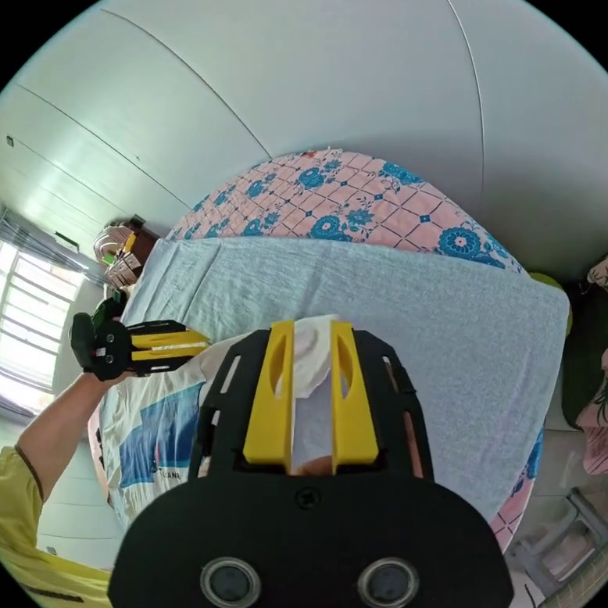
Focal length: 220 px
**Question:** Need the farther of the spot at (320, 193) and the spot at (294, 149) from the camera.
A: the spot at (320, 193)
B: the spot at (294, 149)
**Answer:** B

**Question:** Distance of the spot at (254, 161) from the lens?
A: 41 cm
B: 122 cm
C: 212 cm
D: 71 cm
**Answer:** D

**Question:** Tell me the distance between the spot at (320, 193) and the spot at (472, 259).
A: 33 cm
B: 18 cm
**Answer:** A

